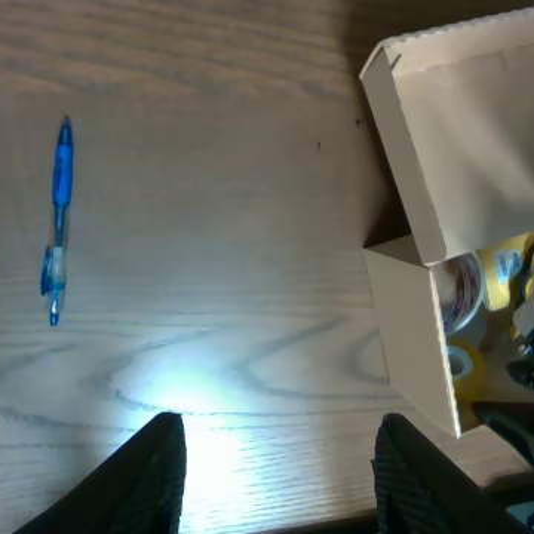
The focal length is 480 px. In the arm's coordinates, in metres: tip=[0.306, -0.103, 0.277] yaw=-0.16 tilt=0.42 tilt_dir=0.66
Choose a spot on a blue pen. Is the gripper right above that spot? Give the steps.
Blue pen: pixel (60, 223)
Spot straight below the gripper: (165, 254)
Error right in the image: about -0.072 m
Error up in the image: about 0.026 m
Image right, in the arm's axes = (cos(yaw), sin(yaw)) = (cos(-0.16), sin(-0.16)) = (0.987, -0.159)
Image up, in the arm's axes = (-sin(yaw), cos(yaw)) = (0.159, 0.987)
Move = error right * image right + error up * image up = -0.072 * (0.987, -0.159) + 0.026 * (0.159, 0.987) = (-0.067, 0.037) m
Goal = tip + move = (0.306, -0.103) + (-0.067, 0.037) = (0.239, -0.066) m
Distance to move = sqrt((-0.067)^2 + 0.037^2) = 0.077 m
Lined up (within 0.02 m)? 0.077 >= 0.02, so no
